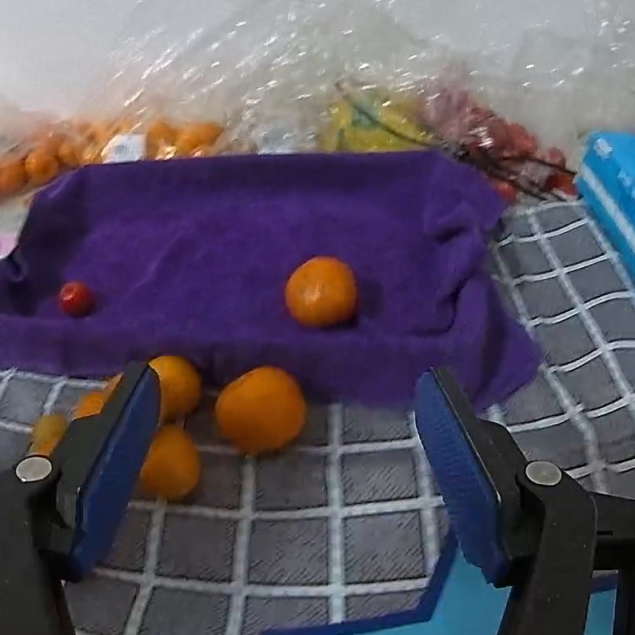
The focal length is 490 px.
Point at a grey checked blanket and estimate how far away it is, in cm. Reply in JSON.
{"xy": [238, 561], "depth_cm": 18.8}
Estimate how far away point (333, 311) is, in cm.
28.1
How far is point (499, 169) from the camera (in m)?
0.39
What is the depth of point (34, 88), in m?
0.54
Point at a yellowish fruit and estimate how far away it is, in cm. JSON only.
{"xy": [177, 376], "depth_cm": 24.9}
